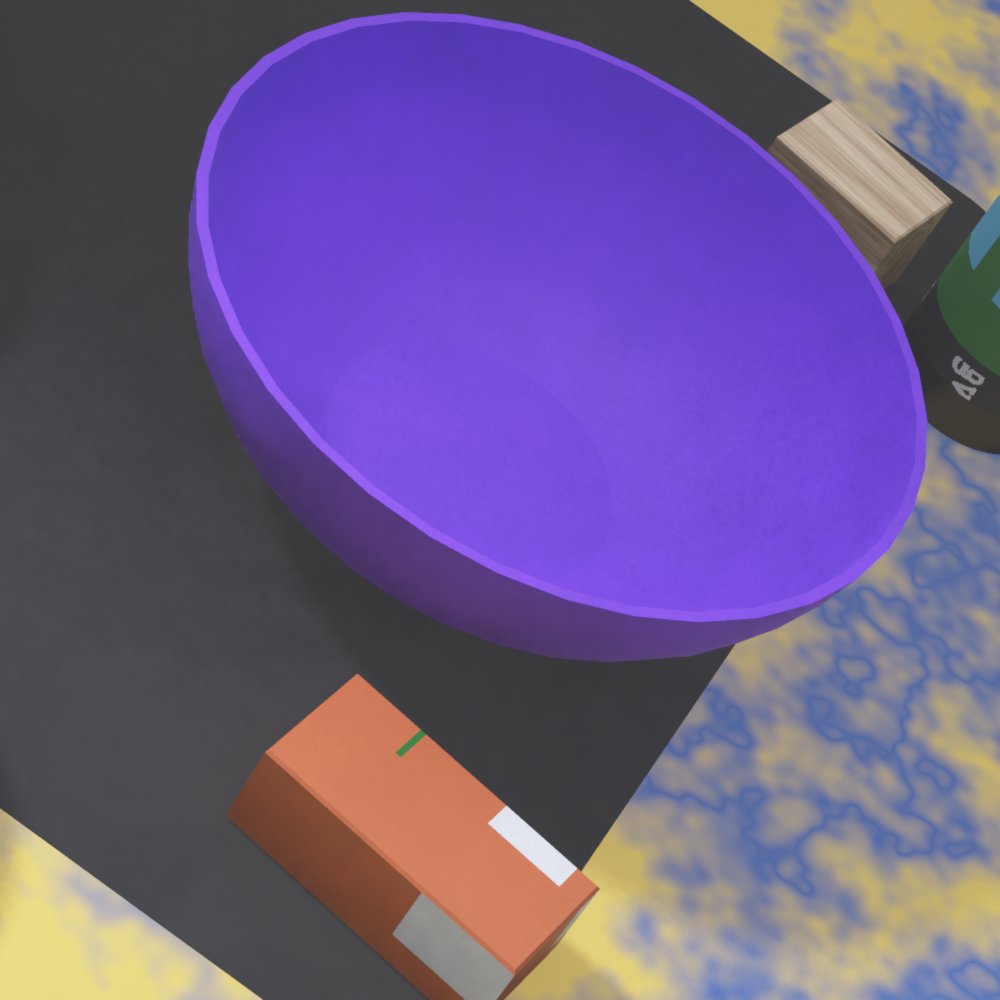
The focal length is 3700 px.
- dist the bowl at pixel [546, 340] to the box at pixel [410, 849]?
- ~8.0 inches
- Which is farther from the spot the photo was taken from, the box at pixel [410, 849] or the bowl at pixel [546, 340]?
- the bowl
- Tell me: point [417, 731] or point [623, 302], which is nearer the camera?
- point [417, 731]
- How far does point [565, 224] lie from the point of view of this shot?
- ~39.1 inches
